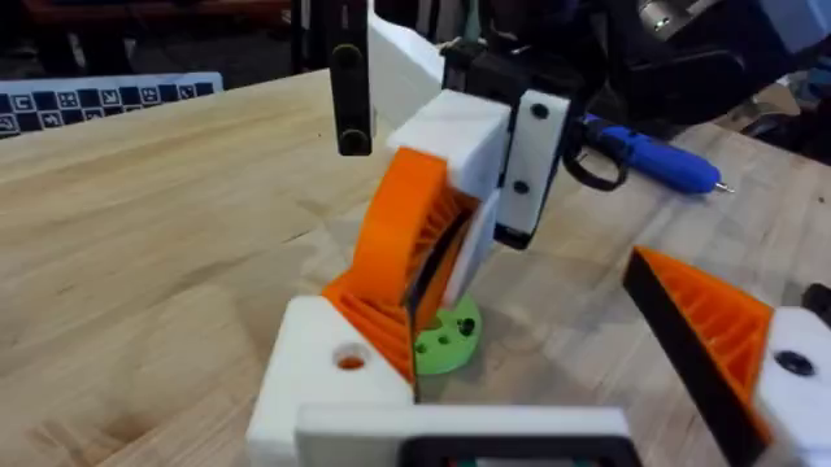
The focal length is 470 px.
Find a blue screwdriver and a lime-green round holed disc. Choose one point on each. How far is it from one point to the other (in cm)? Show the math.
Blue screwdriver: at (673, 166), depth ≈ 59.8 cm
Lime-green round holed disc: at (448, 339), depth ≈ 34.0 cm
Gap across the image ≈ 34.5 cm
Depth gap = 59.8 − 34.0 = 25.8 cm
Total distance = √(gap across the image² + depth gap²) = √(34.5² + 25.8²) = 43.1 cm
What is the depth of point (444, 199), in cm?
16.9
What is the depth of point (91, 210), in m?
0.43
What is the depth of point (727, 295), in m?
0.14
